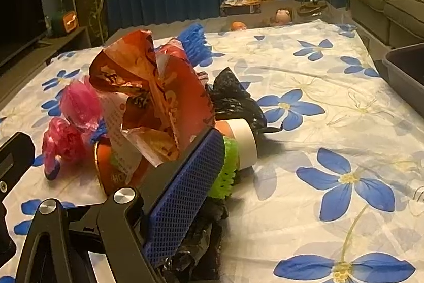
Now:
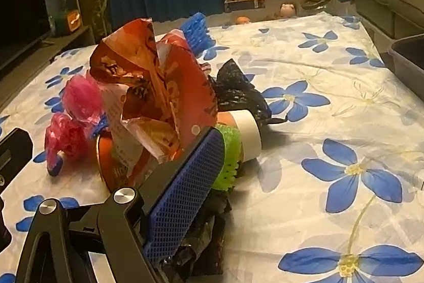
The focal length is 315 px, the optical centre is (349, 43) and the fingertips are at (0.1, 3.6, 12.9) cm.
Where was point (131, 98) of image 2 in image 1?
[131, 107]
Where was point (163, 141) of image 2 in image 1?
[162, 150]
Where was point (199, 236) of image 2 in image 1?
[197, 242]
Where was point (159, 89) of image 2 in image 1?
[158, 99]
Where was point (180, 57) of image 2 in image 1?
[178, 67]
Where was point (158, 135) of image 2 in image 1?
[157, 145]
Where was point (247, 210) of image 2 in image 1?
[243, 217]
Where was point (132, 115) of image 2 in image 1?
[132, 125]
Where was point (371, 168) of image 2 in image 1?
[365, 177]
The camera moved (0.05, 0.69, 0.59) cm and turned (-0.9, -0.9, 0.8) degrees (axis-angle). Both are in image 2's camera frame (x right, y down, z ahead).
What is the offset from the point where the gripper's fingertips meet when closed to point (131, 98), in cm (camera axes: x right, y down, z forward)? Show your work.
In image 1: (131, 107)
Lens distortion: too large to triangulate
Depth by eye: about 21.2 cm
Right of the camera: about -18.0 cm
Down from the camera: about 4.5 cm
From the fingertips = (right, down, depth) - fingertips = (-18.0, 4.5, 21.2) - (0.1, 3.6, 12.9) = (-18.1, 0.9, 8.3) cm
Is that point where the fingertips would close? no
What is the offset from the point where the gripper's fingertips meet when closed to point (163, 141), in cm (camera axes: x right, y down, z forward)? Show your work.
In image 1: (162, 150)
Lens distortion: too large to triangulate
Depth by eye: about 20.9 cm
Right of the camera: about -14.7 cm
Down from the camera: about 7.7 cm
From the fingertips = (right, down, depth) - fingertips = (-14.7, 7.7, 20.9) - (0.1, 3.6, 12.9) = (-14.8, 4.1, 8.0) cm
Is that point where the fingertips would close? no
